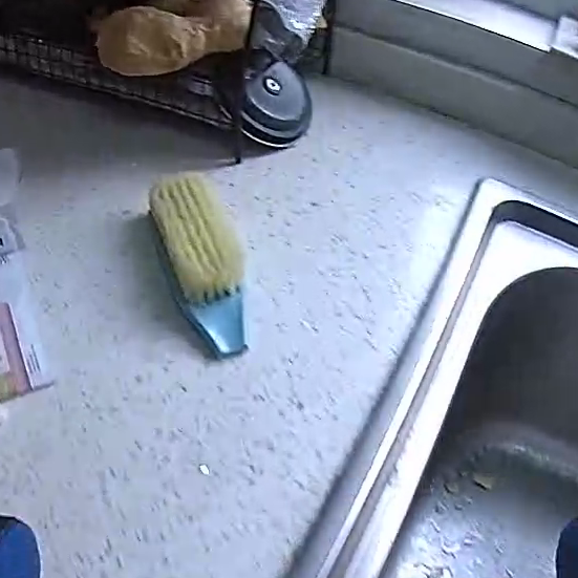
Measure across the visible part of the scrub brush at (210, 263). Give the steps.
Real size ≈ 3.9 cm
Opposite edges: (168, 275), (244, 254)
Size in pixels = √((244 − 168)² + (275 − 254)²) = 79 px
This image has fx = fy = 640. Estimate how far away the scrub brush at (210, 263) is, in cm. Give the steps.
Depth = focal length × real size ÷ size in pixels = 640 × 3.9 ÷ 79 = 31.6 cm
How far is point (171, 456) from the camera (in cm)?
27.6
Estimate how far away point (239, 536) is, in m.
0.256
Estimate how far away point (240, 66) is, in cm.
38.7
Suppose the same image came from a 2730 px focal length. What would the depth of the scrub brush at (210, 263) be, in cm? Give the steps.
Depth = focal length × real size ÷ size in pixels = 2730 × 3.9 ÷ 79 = 134.8 cm
